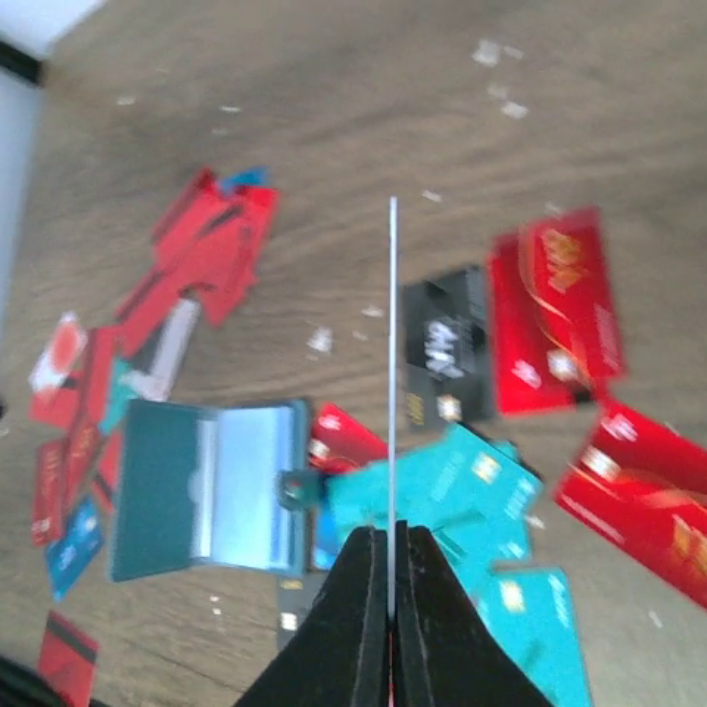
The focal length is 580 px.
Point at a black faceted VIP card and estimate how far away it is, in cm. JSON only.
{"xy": [449, 382], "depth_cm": 30.3}
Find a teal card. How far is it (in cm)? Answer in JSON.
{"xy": [525, 604], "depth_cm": 25.9}
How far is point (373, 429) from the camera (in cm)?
32.7
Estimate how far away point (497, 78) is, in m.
0.321
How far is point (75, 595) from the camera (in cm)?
47.2
